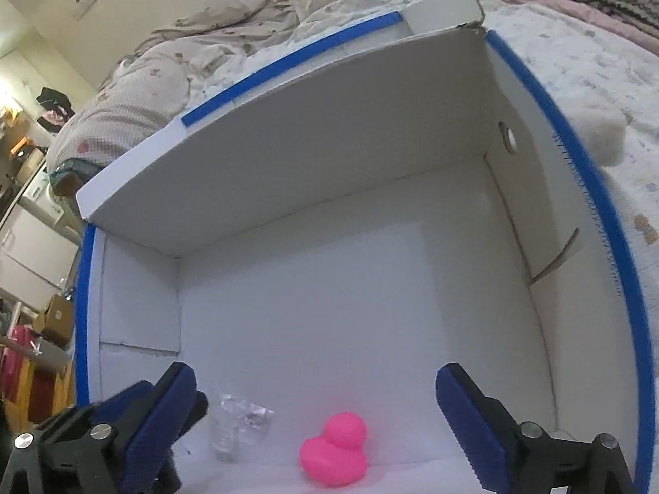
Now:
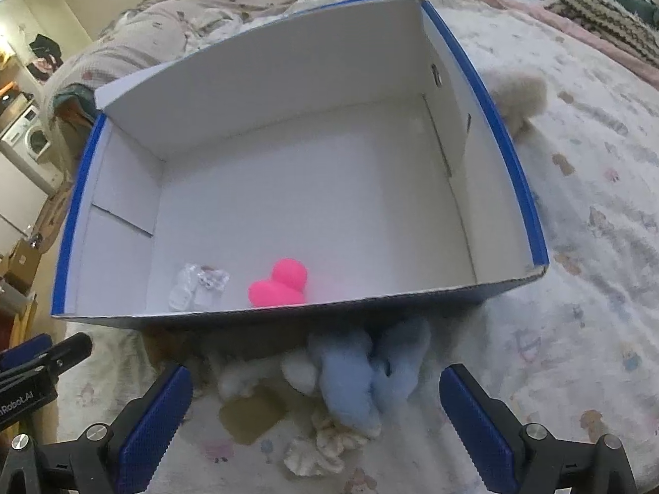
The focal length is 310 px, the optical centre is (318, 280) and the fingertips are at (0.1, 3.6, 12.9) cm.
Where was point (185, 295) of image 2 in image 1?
[227, 436]
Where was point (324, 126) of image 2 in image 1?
[366, 211]
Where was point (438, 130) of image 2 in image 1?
[512, 211]
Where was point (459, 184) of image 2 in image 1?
[545, 298]
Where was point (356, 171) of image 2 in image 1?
[414, 279]
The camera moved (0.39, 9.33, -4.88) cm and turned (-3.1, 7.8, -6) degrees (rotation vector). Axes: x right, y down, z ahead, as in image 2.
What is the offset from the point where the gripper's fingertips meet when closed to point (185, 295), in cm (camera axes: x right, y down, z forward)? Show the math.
Same point in image 1: (227, 436)
Lens distortion: too large to triangulate
Estimated depth ≈ 27.4 cm
Right of the camera ≈ -12.6 cm
Down from the camera ≈ 1.4 cm
Offset = (right, down, depth) − fingertips = (-12.6, 1.4, 27.4) − (0.1, 3.6, 12.9) = (-12.7, -2.2, 14.5) cm
Between the fingers? no
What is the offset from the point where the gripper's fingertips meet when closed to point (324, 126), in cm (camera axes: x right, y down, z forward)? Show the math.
Same point in image 1: (366, 211)
Lens distortion: too large to triangulate
Estimated depth ≈ 28.9 cm
Right of the camera ≈ 0.6 cm
Down from the camera ≈ -15.7 cm
Offset = (right, down, depth) − fingertips = (0.6, -15.7, 28.9) − (0.1, 3.6, 12.9) = (0.5, -19.3, 16.0) cm
Between the fingers? no
